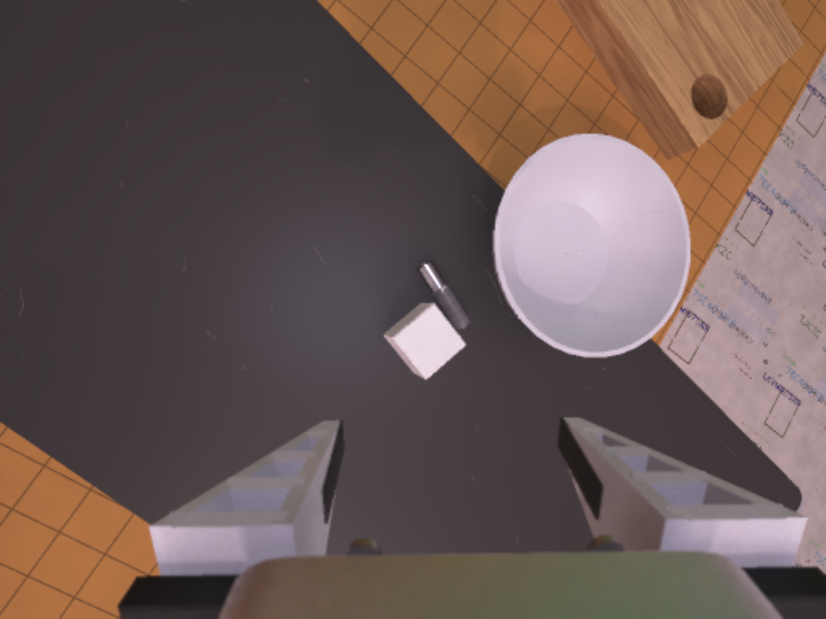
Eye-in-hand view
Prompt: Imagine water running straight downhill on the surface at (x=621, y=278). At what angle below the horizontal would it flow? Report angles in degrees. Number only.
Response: 42

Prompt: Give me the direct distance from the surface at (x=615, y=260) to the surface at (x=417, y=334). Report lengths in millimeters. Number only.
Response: 149

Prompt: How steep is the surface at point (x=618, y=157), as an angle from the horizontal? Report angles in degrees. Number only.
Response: 69

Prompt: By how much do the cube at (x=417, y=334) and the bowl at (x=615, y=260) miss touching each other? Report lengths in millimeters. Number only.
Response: 32

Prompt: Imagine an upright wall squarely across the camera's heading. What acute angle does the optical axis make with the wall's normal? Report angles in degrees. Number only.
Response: 76

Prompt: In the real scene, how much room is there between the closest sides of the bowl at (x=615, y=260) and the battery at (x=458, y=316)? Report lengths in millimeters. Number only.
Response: 27

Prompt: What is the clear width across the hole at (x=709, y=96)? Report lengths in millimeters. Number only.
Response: 29

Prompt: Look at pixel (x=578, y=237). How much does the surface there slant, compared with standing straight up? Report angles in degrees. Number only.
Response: 90

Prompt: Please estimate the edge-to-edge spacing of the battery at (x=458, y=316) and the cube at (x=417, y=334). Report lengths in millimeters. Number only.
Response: 6

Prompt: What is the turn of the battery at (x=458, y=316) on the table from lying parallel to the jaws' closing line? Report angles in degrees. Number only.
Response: 57

